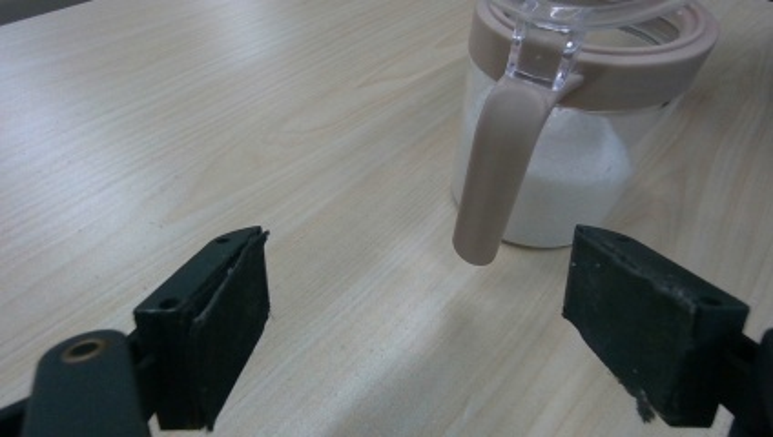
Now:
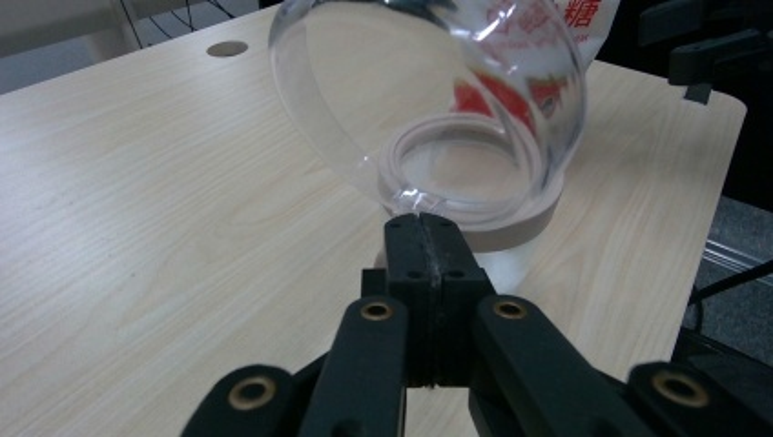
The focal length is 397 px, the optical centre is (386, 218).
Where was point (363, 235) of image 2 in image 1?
[428, 145]
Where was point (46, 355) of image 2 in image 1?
[89, 249]
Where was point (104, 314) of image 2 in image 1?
[148, 212]
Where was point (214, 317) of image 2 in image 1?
[265, 219]
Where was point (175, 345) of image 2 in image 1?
hidden
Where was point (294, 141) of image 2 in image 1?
[345, 56]
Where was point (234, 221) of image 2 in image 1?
[283, 129]
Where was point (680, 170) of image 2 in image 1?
out of view
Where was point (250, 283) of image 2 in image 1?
[304, 187]
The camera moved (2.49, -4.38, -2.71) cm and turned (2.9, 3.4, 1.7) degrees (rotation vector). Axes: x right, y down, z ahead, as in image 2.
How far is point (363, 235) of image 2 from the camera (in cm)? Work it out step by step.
In image 1: (428, 145)
Lens distortion: small
With the camera's turn undone = (428, 145) rotated by (-2.9, -3.4, -1.7) degrees = (402, 165)
Parallax in y = 165 - 235 = -70 px
Pixels from centre = 165 - 218 = -53 px
Depth = (focal length × move down - pixels from centre × move ahead) / parallax = (397 × (-4.38) - (-53) × (-2.71)) / (-70) = (-1738.86 - 143.63) / (-70) = -1882.49 / (-70) = 26.9 cm
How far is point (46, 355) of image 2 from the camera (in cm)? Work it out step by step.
In image 1: (89, 249)
Lens distortion: small
With the camera's turn undone = (89, 249) rotated by (-2.9, -3.4, -1.7) degrees = (50, 281)
Parallax in y = 281 - 355 = -74 px
Pixels from centre = 281 - 218 = 63 px
Depth = (focal length × move down - pixels from centre × move ahead) / parallax = (397 × (-4.38) - 63 × (-2.71)) / (-74) = (-1738.86 - (-170.73)) / (-74) = -1568.13 / (-74) = 21.2 cm
